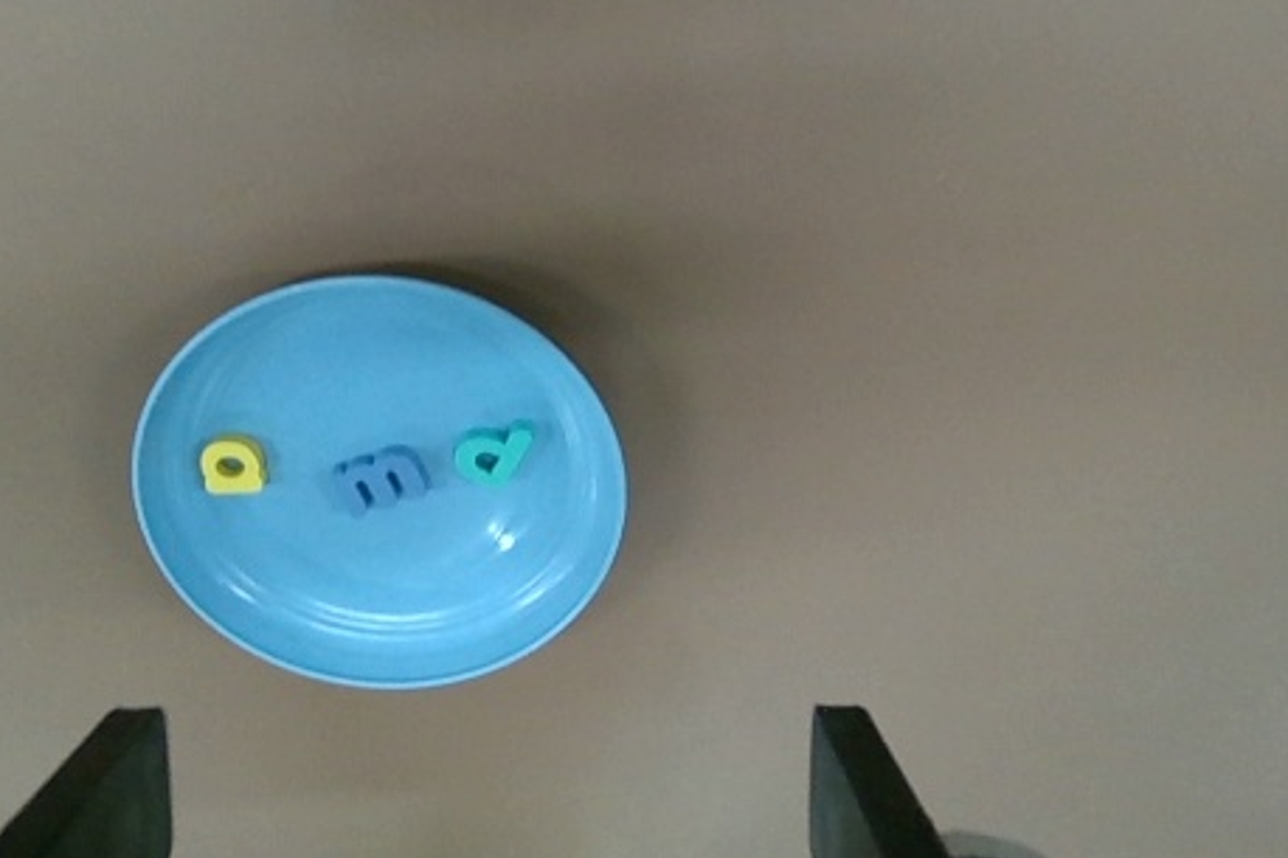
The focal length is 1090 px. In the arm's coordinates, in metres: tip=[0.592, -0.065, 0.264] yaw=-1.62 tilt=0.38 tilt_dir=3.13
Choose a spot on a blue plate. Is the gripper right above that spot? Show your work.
Blue plate: pixel (406, 524)
Where the gripper would land: (519, 154)
Error right in the picture: about -0.055 m
Error up in the picture: about -0.160 m
Picture right, in the arm's axes = (cos(yaw), sin(yaw)) = (cos(-1.62), sin(-1.62)) = (-0.049, -0.999)
Picture up, in the arm's axes = (-sin(yaw), cos(yaw)) = (0.999, -0.049)
Move = error right * picture right + error up * picture up = -0.055 * (-0.049, -0.999) + (-0.160) * (0.999, -0.049) = (-0.157, 0.063) m
Goal = tip + move = (0.592, -0.065) + (-0.157, 0.063) = (0.435, -0.002) m
Distance to move = sqrt((-0.157)^2 + 0.063^2) = 0.169 m
Lined up (within 0.02 m)? 0.169 >= 0.02, so no
